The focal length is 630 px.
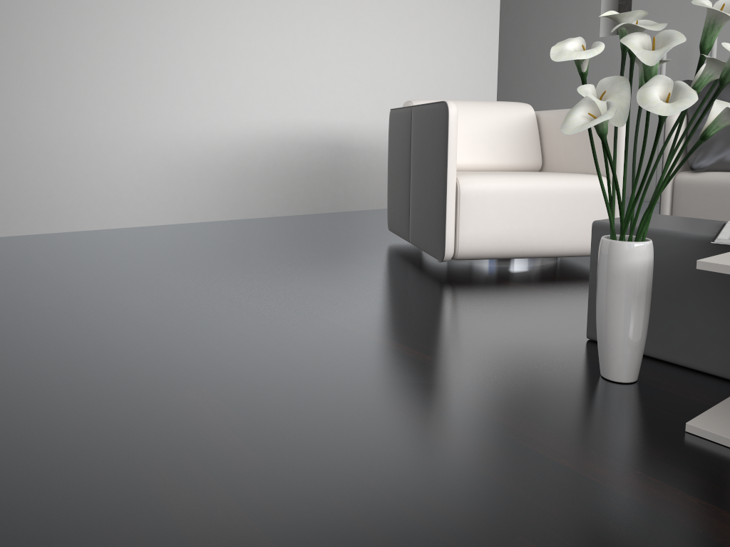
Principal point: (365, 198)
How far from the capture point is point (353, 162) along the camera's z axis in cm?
436

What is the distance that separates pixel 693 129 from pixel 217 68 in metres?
3.02

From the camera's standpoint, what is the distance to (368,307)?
193 cm

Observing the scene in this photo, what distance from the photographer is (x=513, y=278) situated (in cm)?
236

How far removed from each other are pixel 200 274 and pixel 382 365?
3.68 feet

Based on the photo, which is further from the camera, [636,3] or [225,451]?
[636,3]

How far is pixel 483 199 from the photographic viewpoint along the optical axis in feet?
7.74

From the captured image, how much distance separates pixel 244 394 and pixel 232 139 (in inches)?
106

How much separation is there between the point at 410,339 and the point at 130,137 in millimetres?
2400

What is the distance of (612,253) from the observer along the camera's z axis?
52.4 inches

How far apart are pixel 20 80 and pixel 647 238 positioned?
2.98m

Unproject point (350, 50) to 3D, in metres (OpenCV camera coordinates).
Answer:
(-0.10, -1.00, 4.26)

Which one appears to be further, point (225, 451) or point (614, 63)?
point (614, 63)

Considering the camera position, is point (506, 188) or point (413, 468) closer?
point (413, 468)

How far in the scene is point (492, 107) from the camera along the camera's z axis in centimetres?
303

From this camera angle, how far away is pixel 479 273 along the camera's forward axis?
2425 millimetres

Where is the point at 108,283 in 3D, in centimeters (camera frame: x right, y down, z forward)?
(-89, 30, 218)

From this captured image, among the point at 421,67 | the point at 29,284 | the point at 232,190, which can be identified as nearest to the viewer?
the point at 29,284

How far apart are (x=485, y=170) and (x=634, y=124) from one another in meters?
3.35

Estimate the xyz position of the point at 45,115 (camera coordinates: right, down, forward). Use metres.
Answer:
(-1.62, -0.42, 3.19)

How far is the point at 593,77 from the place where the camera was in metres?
6.01

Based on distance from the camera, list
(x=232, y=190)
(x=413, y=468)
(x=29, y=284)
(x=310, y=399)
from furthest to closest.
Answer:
1. (x=232, y=190)
2. (x=29, y=284)
3. (x=310, y=399)
4. (x=413, y=468)

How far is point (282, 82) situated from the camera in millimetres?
3973
